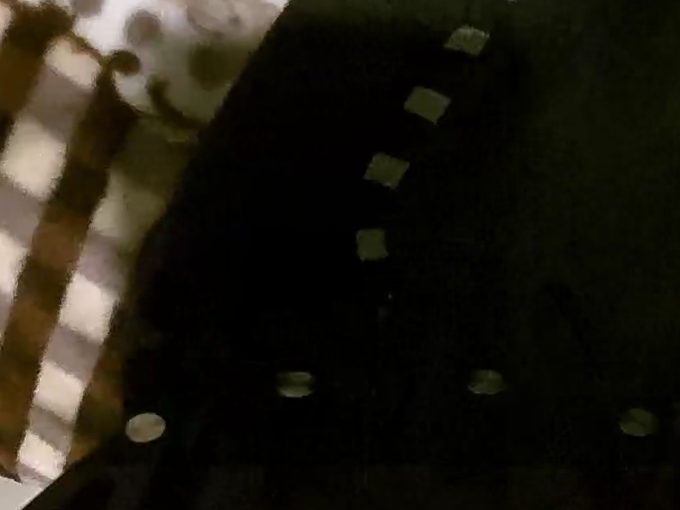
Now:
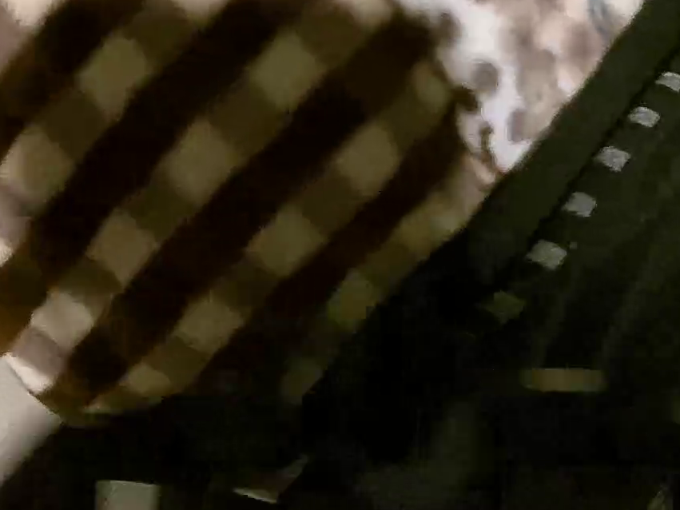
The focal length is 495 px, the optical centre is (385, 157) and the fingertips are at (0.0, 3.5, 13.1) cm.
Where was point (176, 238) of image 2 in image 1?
out of view
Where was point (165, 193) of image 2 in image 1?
out of view
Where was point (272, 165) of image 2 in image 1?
out of view
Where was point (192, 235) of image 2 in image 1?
out of view
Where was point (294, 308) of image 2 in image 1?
[29, 318]
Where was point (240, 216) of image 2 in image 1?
out of view
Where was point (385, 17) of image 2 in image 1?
[9, 20]
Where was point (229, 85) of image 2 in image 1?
out of view
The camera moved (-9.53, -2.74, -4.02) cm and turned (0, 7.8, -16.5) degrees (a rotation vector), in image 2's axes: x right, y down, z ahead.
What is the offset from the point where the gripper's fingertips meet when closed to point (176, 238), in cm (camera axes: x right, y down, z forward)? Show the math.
Match in image 1: out of view, so can't triangulate
Depth ≈ 11.5 cm
Right of the camera ≈ -5.2 cm
Down from the camera ≈ 2.0 cm
Offset = (right, down, depth) - fingertips = (-5.2, 2.0, 11.5) - (0.0, 3.5, 13.1) = (-5.2, -1.5, -1.6) cm
Between the fingers? no
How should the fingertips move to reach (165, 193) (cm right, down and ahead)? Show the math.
Match in image 1: out of view, so can't triangulate
Depth ≈ 11.2 cm
Right of the camera ≈ -5.4 cm
Down from the camera ≈ 0.9 cm
Offset = (right, down, depth) - fingertips = (-5.4, 0.9, 11.2) - (0.0, 3.5, 13.1) = (-5.4, -2.6, -1.9) cm
Between the fingers? no
